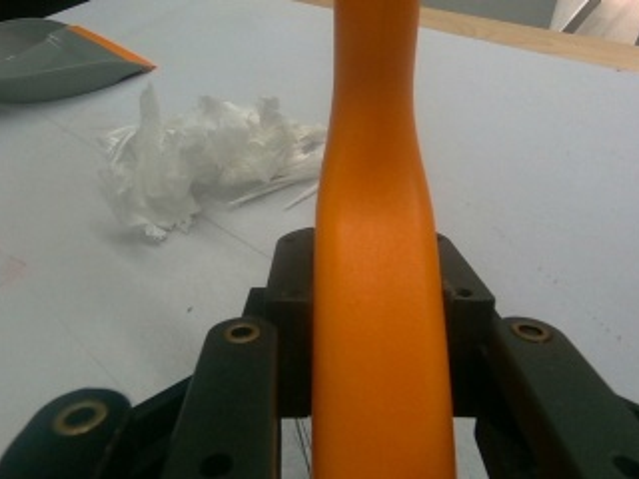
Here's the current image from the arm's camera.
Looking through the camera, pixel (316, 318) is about 2.9 in away.
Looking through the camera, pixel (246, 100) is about 13.9 in away.
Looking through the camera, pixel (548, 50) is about 15.9 in away.
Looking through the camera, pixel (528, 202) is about 9.8 in away.
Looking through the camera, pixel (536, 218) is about 9.5 in away.
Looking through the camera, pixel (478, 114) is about 12.3 in away.
